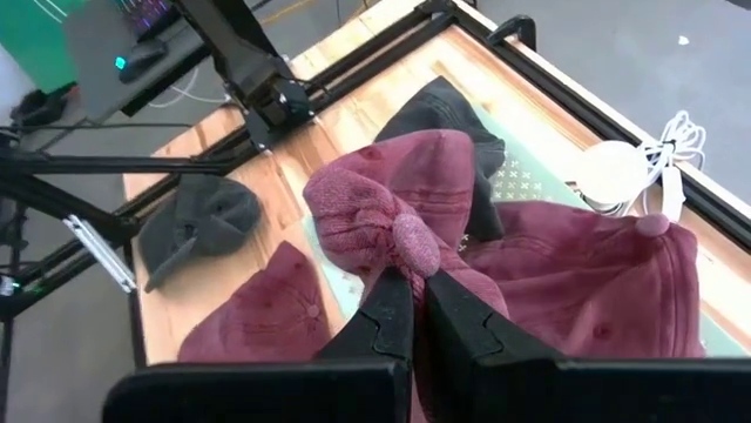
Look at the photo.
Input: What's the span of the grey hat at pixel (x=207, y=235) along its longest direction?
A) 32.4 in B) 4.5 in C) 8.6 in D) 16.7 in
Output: C
